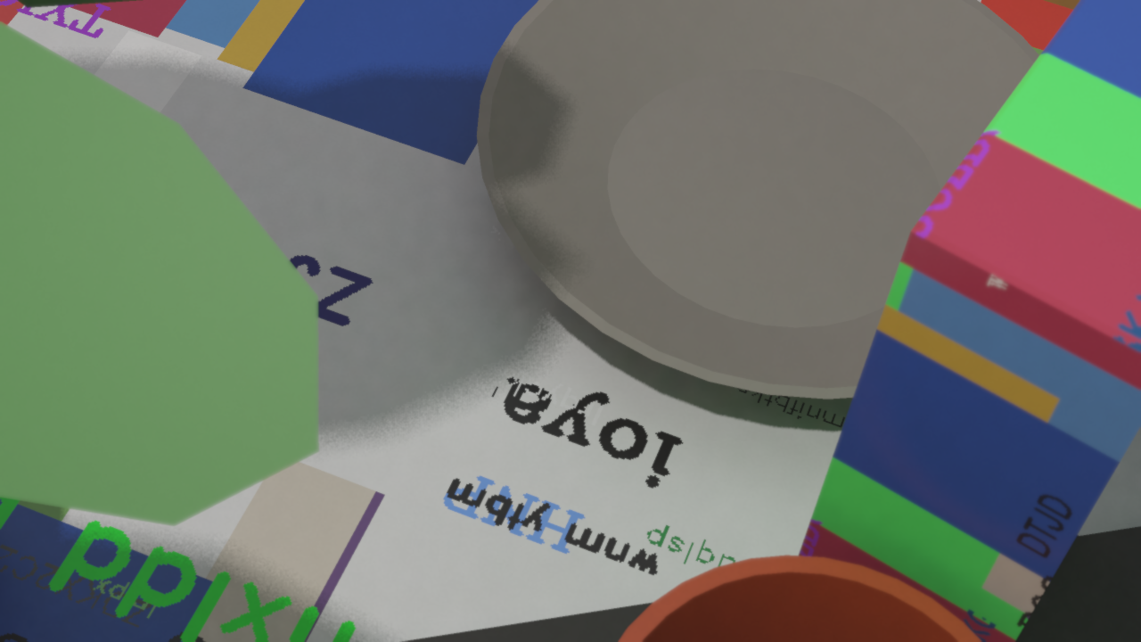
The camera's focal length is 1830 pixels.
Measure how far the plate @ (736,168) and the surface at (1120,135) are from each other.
22.7 cm

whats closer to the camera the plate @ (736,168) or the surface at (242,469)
the surface at (242,469)

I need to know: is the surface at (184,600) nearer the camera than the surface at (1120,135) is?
nope

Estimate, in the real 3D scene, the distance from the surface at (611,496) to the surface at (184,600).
9.9 cm

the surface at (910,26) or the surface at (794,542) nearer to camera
the surface at (794,542)

